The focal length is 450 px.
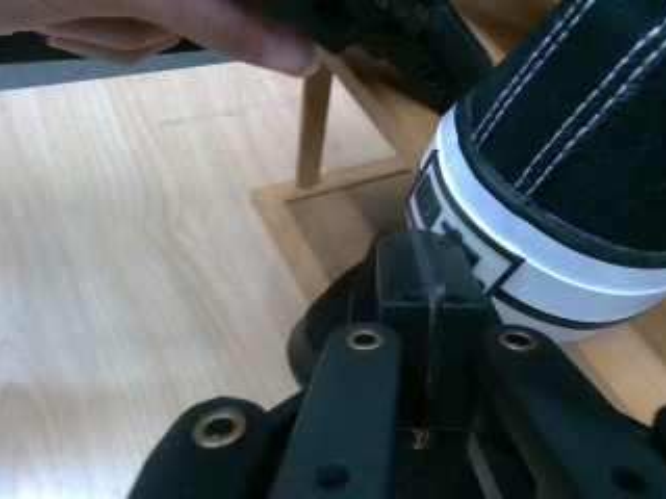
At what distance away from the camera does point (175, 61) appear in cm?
48.3

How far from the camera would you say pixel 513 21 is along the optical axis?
23.8 centimetres

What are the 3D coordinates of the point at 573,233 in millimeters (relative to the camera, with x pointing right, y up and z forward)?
(58, 4, 104)

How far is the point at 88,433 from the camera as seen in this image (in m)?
0.263

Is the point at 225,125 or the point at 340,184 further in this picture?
the point at 225,125

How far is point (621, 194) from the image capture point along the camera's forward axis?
97 millimetres

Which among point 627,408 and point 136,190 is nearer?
point 627,408

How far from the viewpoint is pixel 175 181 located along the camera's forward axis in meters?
0.384

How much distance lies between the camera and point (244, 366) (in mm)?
297

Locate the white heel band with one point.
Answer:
(510,258)

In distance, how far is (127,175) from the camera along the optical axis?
381 mm

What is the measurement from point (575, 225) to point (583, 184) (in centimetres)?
1.0

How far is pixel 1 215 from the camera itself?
34.2cm

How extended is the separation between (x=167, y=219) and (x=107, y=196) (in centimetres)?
5.1

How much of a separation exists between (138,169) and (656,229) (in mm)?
377

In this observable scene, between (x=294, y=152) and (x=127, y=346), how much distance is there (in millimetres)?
218

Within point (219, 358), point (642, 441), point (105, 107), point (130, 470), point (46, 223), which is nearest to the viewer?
point (642, 441)

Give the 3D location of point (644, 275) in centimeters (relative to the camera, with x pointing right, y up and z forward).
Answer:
(7.5, -0.6, 10.3)
